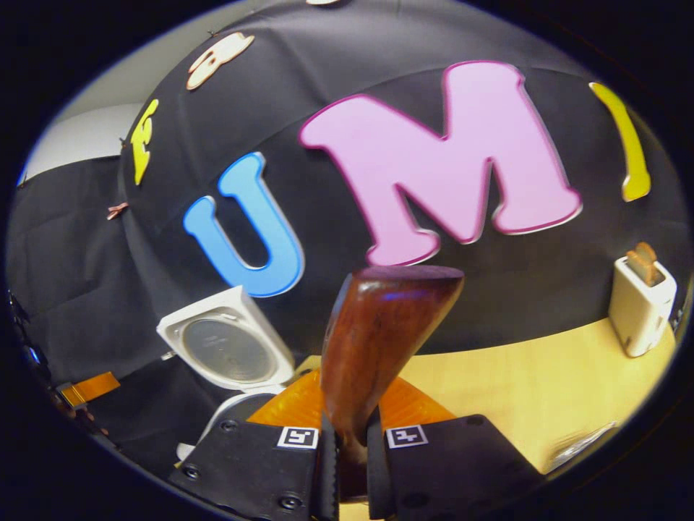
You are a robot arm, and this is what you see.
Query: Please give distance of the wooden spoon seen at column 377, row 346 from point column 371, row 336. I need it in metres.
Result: about 0.004 metres
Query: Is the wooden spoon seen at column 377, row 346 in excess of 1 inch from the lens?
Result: yes
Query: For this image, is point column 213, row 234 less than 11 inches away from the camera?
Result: no
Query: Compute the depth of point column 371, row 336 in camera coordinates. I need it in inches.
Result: about 2.5 inches
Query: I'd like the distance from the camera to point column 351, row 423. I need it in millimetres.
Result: about 76 millimetres
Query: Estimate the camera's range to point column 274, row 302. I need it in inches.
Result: about 20.8 inches
